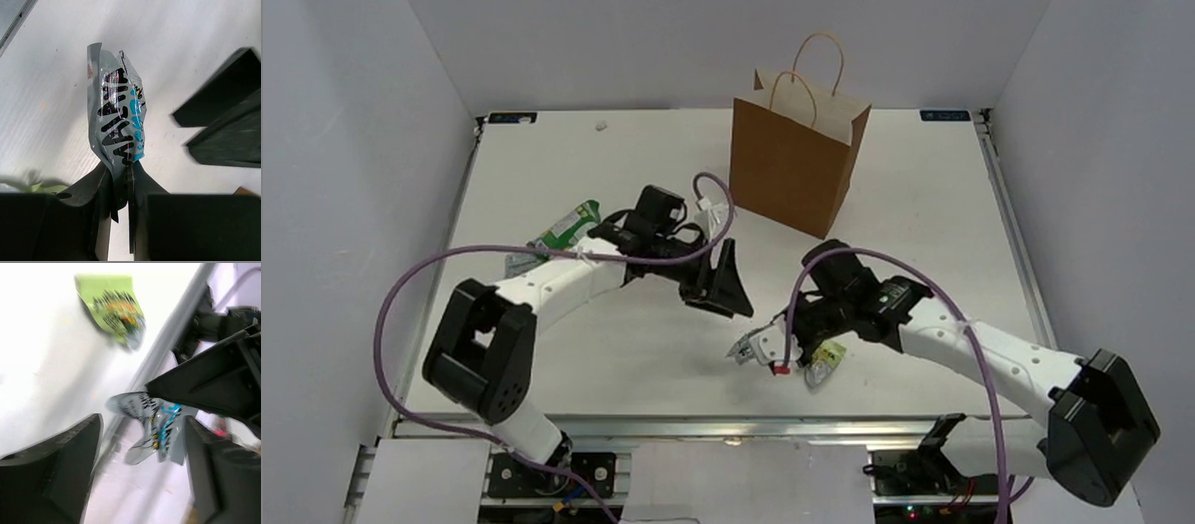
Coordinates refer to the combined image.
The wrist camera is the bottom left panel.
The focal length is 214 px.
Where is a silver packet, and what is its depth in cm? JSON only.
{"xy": [149, 429], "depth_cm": 18.2}
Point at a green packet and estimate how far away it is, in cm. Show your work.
Position in the image: (115, 309)
Endpoints: (101, 274), (124, 346)
Apparent span = sqrt((124 - 101)^2 + (346 - 274)^2) = 76 px
Real span ≈ 9.3 cm
Depth = focal length * real span / apparent span = 214 * 9.3 / 76 = 26.2 cm
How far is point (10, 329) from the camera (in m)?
0.181
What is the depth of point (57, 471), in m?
0.089
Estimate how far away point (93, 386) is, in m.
0.273
